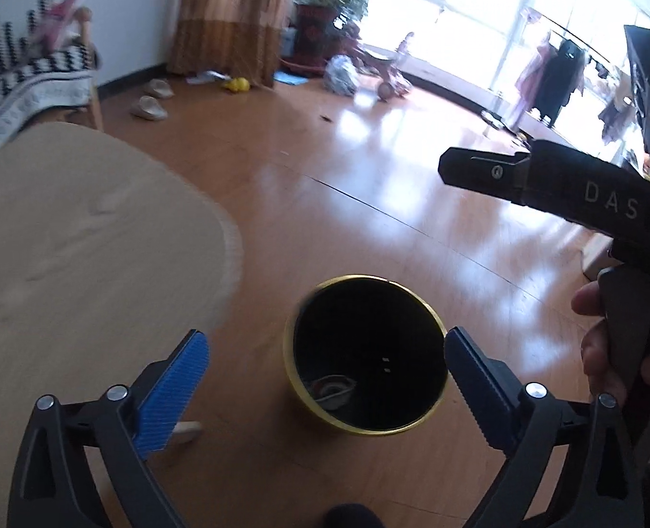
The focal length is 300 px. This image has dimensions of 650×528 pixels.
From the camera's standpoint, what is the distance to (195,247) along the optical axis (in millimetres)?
197

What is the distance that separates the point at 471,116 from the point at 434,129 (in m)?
1.023

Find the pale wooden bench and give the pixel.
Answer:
(59,244)

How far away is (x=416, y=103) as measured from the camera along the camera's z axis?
2052mm

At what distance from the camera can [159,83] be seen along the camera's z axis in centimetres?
133.5

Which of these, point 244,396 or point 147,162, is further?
point 244,396

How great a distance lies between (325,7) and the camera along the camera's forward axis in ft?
4.963

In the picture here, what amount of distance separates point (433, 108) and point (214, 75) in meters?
1.752

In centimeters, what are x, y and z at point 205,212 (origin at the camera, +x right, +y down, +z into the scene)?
(-9.6, -4.1, 22.0)

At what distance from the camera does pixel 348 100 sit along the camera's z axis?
1703 mm

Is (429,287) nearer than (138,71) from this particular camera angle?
Yes

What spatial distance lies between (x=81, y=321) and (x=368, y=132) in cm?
151.9

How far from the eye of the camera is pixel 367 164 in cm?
118.0

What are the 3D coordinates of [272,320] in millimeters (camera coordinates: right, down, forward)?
(-118, 130, 654)

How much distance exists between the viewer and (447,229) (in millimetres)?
1016

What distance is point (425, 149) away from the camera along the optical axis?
1456 millimetres

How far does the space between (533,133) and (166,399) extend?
10.707ft

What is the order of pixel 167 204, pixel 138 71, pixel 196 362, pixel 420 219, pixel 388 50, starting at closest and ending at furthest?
pixel 196 362
pixel 167 204
pixel 420 219
pixel 138 71
pixel 388 50
